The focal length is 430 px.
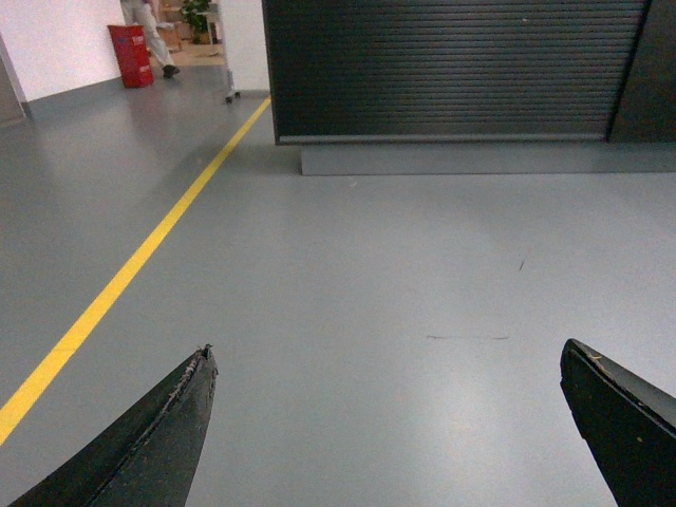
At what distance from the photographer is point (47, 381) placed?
833 mm

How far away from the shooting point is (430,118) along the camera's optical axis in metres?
1.637

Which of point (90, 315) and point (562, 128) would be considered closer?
point (90, 315)

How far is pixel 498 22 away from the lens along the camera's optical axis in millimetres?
1472

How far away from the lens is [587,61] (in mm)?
1532

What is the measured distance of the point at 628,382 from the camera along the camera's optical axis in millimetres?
80

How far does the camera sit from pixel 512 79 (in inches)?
61.60

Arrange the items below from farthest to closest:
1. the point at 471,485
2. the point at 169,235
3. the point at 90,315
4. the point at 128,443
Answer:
1. the point at 169,235
2. the point at 90,315
3. the point at 471,485
4. the point at 128,443

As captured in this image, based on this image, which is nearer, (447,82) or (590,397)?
(590,397)

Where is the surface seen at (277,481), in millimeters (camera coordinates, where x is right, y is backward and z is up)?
(-113, -664, -349)

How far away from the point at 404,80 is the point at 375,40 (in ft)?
0.568

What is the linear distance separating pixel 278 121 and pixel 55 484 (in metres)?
1.690

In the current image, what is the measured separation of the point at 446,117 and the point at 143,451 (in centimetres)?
171.9

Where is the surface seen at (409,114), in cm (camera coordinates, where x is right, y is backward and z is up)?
(23.2, -163.0, 56.6)

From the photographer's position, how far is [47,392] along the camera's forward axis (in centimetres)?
81.3

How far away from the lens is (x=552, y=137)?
5.445 ft

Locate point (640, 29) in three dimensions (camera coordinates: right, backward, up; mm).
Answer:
(1023, -1478, 816)

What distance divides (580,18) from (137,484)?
1.853 m

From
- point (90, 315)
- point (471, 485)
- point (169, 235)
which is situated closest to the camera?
point (471, 485)

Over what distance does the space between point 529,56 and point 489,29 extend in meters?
0.183

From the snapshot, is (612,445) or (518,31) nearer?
(612,445)

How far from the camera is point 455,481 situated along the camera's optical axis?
662mm

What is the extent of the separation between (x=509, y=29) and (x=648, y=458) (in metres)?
1.723
